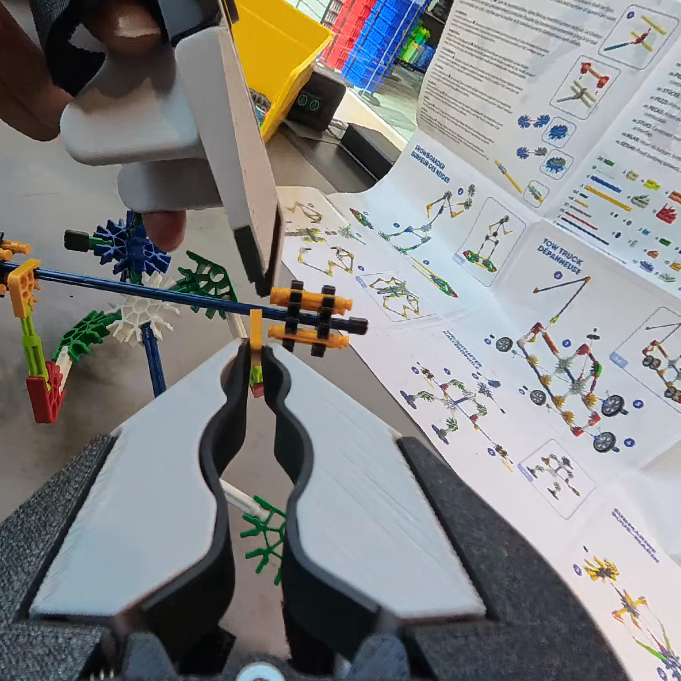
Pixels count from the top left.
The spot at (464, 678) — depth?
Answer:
0.06 m
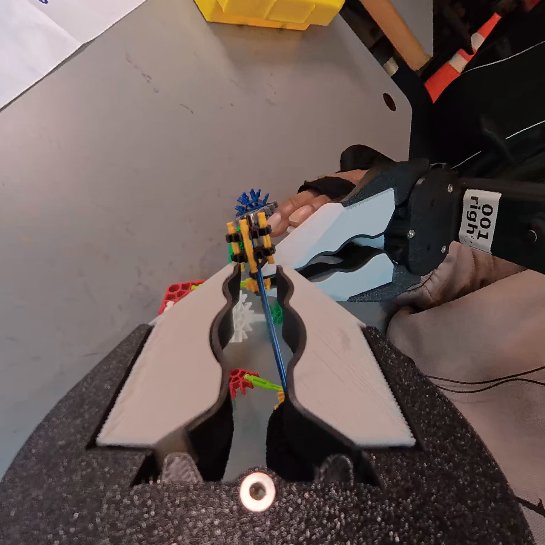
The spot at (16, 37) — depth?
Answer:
0.21 m
